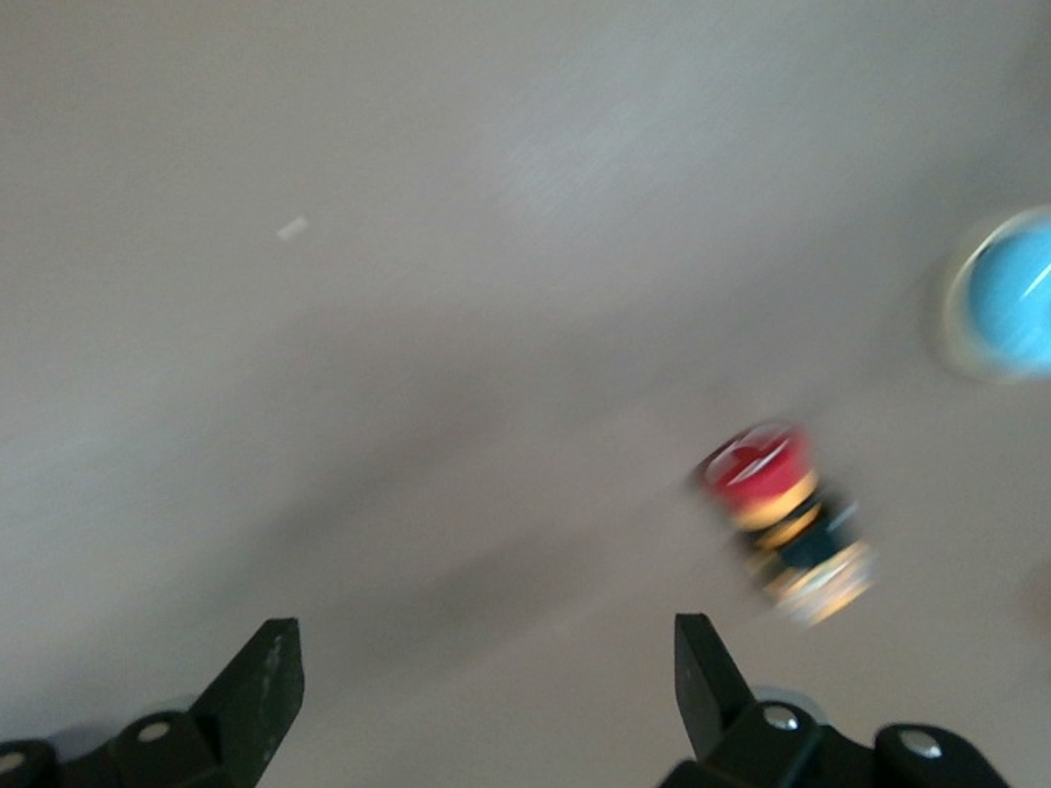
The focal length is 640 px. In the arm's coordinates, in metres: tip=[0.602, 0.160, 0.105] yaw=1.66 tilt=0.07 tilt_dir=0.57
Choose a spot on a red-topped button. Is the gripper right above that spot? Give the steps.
Red-topped button: at (775, 509)
Where the gripper would land: (492, 491)
Gap right in the image ≈ 0.111 m
Gap up in the image ≈ -0.002 m
Image right, in the arm's axes = (cos(yaw), sin(yaw)) = (cos(1.66), sin(1.66)) = (-0.089, 0.996)
Image up, in the arm's axes = (-sin(yaw), cos(yaw)) = (-0.996, -0.089)
Move = gap right * image right + gap up * image up = 0.111 * (-0.089, 0.996) + (-0.002) * (-0.996, -0.089) = (-0.008, 0.111) m
New position = tip + move = (0.602, 0.160) + (-0.008, 0.111) = (0.594, 0.271) m
Length of the move = sqrt((-0.008)^2 + 0.111^2) = 0.111 m
Lined up (within 0.02 m)? 0.111 >= 0.02, so no
